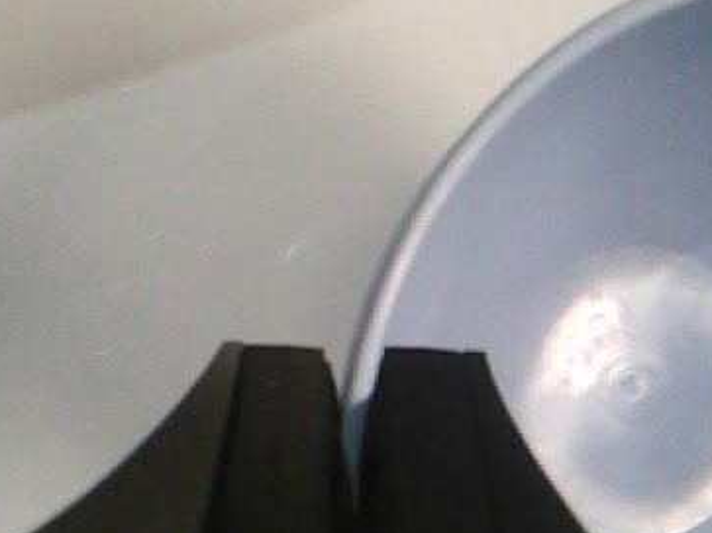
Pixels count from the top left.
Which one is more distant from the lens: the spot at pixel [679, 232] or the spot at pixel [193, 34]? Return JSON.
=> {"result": "spot at pixel [193, 34]"}
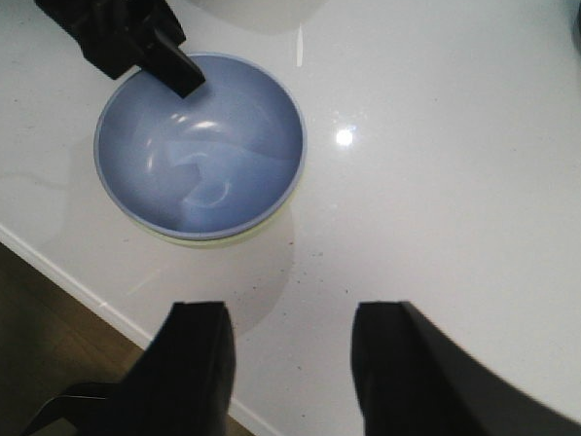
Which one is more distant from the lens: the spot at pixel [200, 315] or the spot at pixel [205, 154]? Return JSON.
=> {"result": "spot at pixel [205, 154]"}
